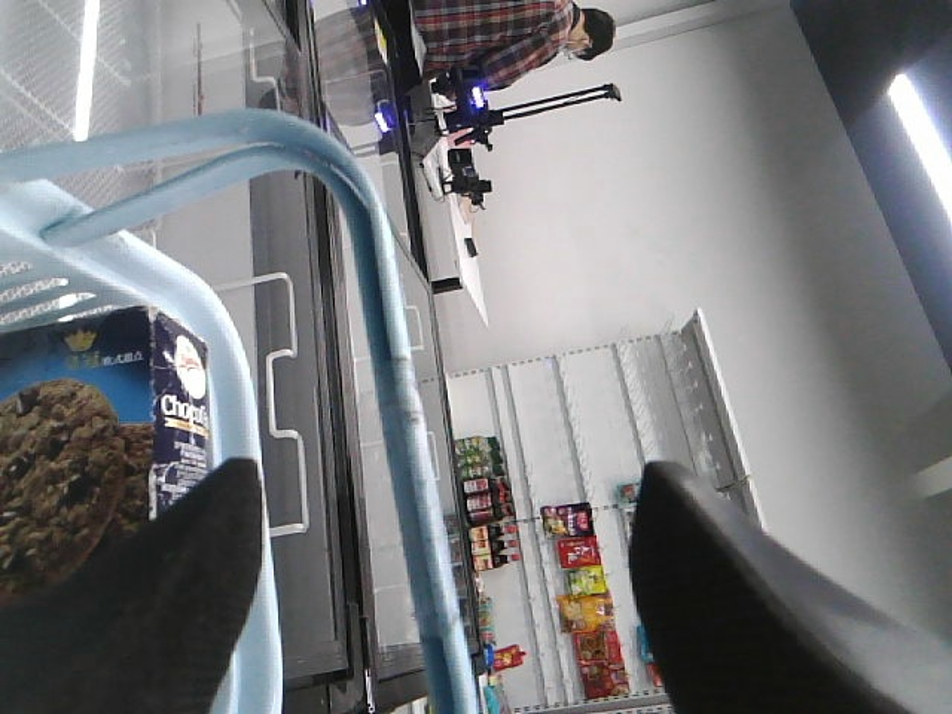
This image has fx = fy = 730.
Do we move right or left to line up with the cookies at x=164, y=417?
left
What movement along the gripper's own three axes takes its tips to the light blue basket at x=61, y=244 in cm? Roughly is fine.
12 cm left, then 1 cm up, then 13 cm forward
Along the approach direction, how far must the gripper still advance to reach the cookies at x=164, y=417 in cm? Roughly is fine.
around 12 cm
